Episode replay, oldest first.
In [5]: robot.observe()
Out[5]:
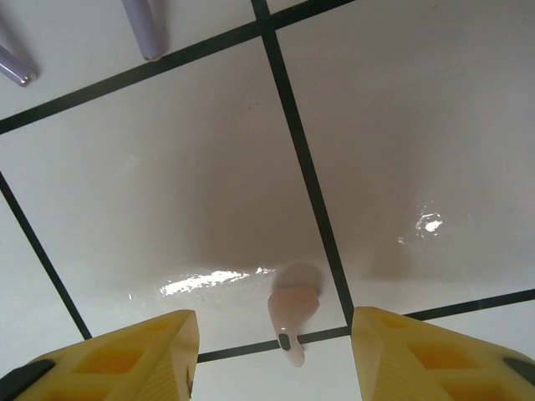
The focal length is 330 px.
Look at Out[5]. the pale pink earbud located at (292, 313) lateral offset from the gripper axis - Right: 0.6 centimeters.
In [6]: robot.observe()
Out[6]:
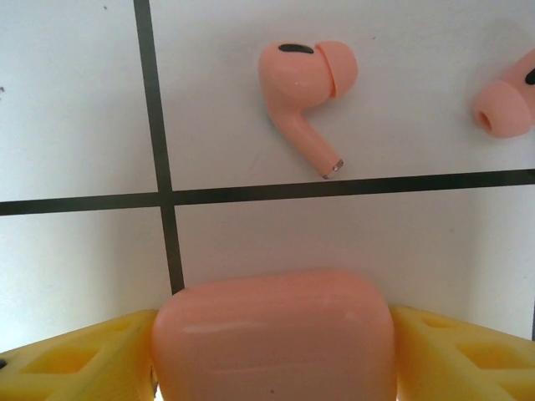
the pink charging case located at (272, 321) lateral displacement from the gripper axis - Left: 0.1 centimeters.
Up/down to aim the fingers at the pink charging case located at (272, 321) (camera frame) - Up.
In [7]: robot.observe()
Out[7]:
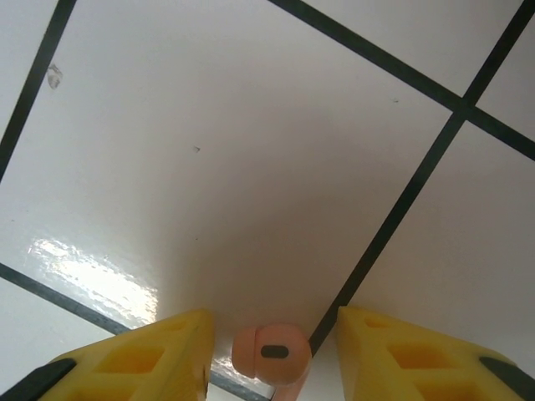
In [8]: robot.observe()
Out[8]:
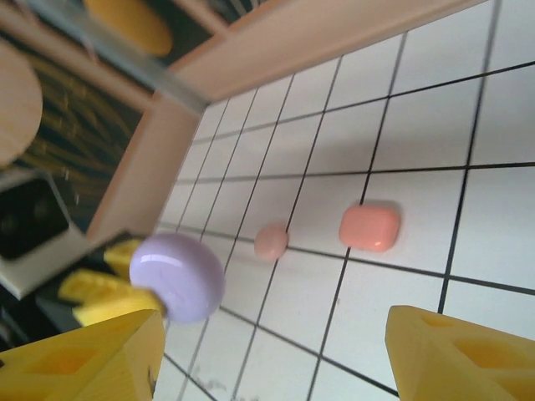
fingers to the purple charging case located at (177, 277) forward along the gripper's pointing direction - 5.1 centimeters.
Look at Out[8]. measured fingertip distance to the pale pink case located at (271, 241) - 31.7 centimeters.
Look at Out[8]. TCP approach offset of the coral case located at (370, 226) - 20.6 centimeters.
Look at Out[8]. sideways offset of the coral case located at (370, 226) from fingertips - Right: 9.6 centimeters.
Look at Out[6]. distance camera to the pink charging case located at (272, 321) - 7.2 centimeters.
